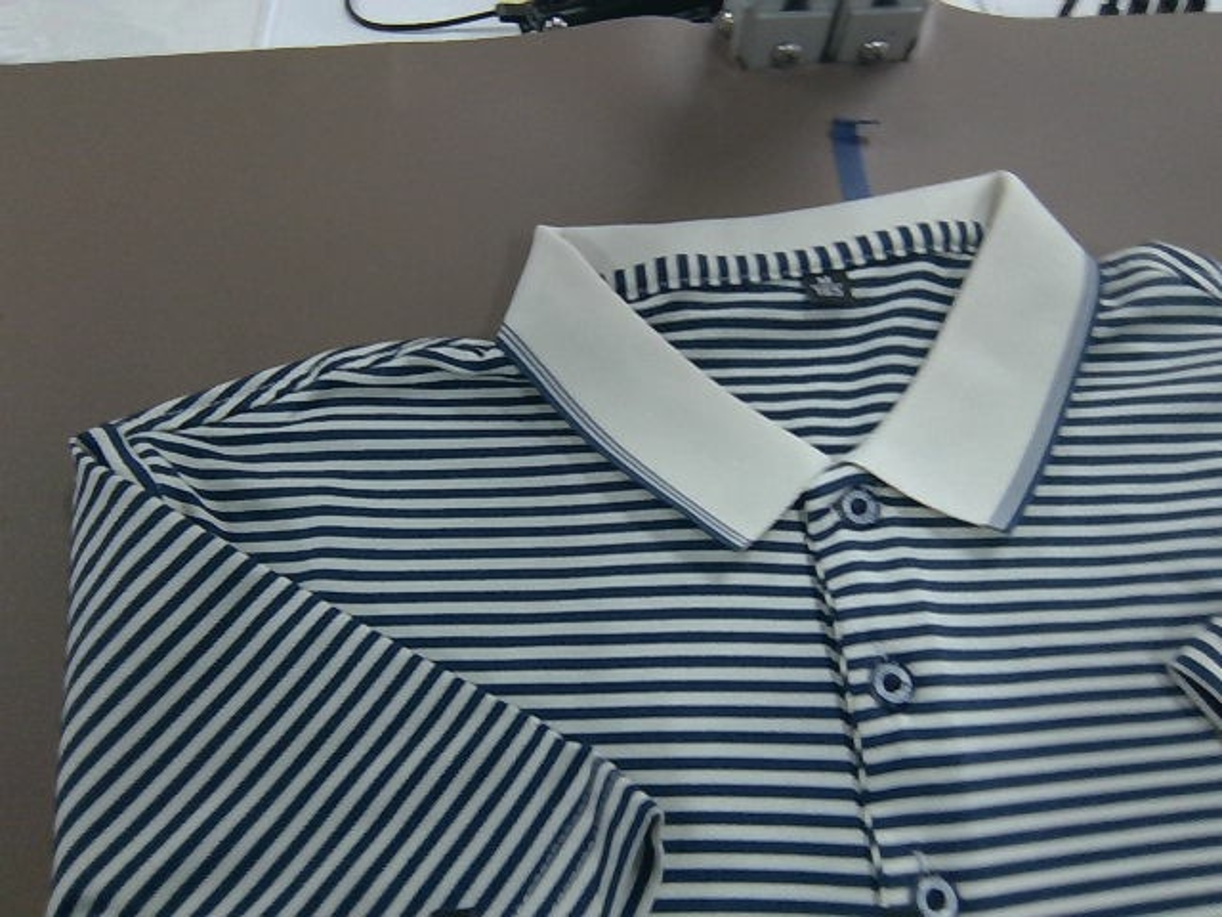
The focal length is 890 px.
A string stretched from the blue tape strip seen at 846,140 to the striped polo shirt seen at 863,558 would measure 16 cm.
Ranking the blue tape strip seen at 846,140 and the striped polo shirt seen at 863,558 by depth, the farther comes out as the blue tape strip.
